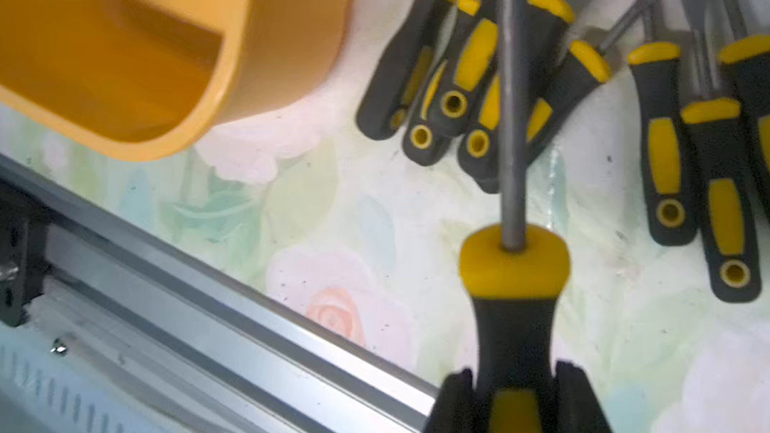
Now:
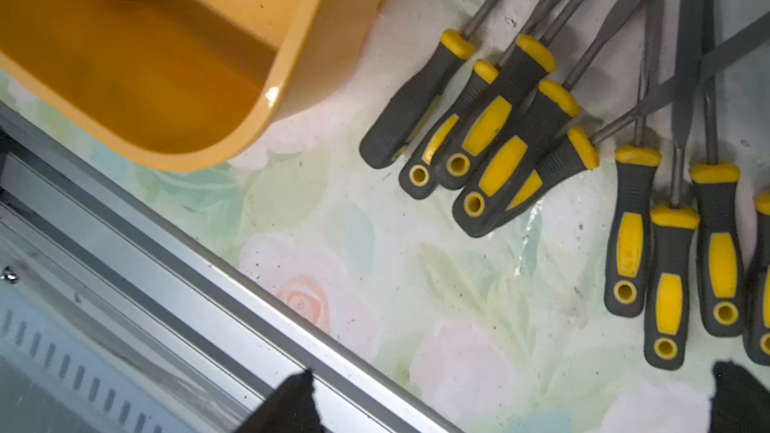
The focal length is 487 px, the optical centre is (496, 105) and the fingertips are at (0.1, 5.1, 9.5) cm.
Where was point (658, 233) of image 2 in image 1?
[694, 133]
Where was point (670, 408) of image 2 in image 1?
[761, 358]
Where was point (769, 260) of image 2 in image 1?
out of view
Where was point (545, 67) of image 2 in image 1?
out of view
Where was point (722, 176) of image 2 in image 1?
[754, 48]
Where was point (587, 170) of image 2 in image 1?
[600, 85]
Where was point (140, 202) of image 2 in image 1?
[168, 245]
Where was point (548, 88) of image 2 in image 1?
out of view
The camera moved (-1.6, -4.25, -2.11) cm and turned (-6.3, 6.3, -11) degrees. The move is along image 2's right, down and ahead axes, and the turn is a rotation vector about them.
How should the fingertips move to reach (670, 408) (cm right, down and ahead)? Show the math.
In image 1: (761, 358)
Lens distortion: small, but non-square pixels can throw off triangulation
Depth ≈ 20.1 cm
Right of the camera ≈ 7.2 cm
Down from the camera ≈ 11.7 cm
From the fingertips = (right, down, depth) - fingertips = (7.2, 11.7, 20.1) - (0.1, 5.1, 9.5) = (7.1, 6.6, 10.6) cm
Between the fingers? no
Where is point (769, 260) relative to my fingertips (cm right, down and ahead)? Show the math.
In image 1: out of view, so can't triangulate
Depth ≈ 17.3 cm
Right of the camera ≈ 9.7 cm
Down from the camera ≈ 5.1 cm
From the fingertips = (right, down, depth) - fingertips = (9.7, 5.1, 17.3) - (0.1, 5.1, 9.5) = (9.6, 0.0, 7.8) cm
Between the fingers? no
